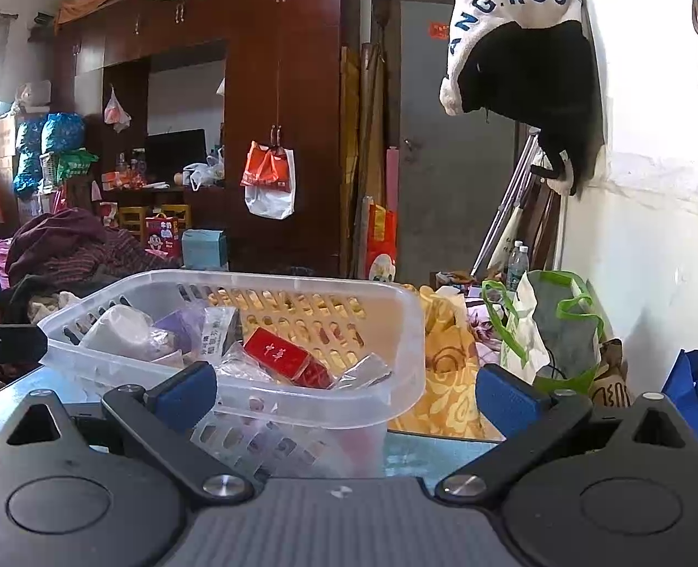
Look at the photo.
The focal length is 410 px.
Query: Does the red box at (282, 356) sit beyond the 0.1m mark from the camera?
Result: Yes
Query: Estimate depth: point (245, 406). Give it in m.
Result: 0.198m
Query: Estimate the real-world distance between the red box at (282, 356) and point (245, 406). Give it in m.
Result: 0.086m
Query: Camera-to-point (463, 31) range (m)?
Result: 0.991m
